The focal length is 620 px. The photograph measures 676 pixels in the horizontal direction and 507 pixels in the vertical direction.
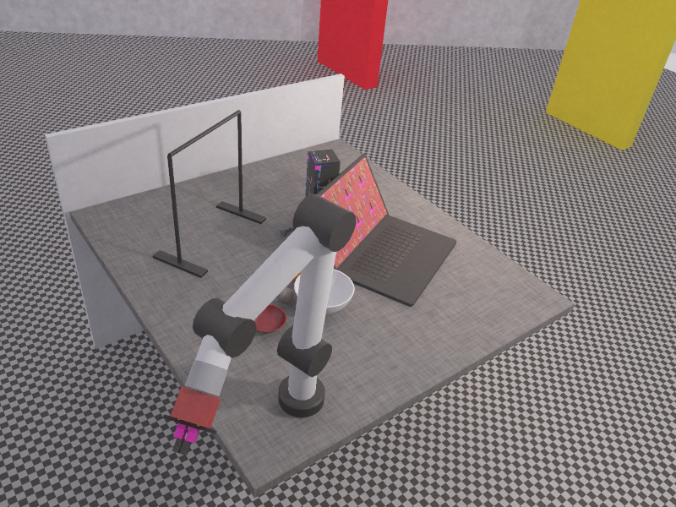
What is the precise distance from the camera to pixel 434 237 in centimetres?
184.9

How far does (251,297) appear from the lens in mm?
1063

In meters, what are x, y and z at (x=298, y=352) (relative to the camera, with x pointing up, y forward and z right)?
(-0.195, 1.211, -0.077)

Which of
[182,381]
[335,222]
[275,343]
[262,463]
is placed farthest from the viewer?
[275,343]

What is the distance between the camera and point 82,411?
1988 mm

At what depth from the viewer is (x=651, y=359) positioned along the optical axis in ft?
7.819

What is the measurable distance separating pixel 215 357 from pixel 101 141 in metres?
1.012

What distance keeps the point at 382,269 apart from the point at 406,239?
17.1cm

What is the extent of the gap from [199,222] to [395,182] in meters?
0.679

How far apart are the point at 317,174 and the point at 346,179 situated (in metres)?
0.087

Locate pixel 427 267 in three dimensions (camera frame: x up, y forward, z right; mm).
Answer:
(-39, 1729, 250)

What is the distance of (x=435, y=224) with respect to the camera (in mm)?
1924

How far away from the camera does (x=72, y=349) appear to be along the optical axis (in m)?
2.189

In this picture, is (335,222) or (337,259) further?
(337,259)

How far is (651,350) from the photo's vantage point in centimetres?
242.4

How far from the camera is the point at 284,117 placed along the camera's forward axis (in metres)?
2.142
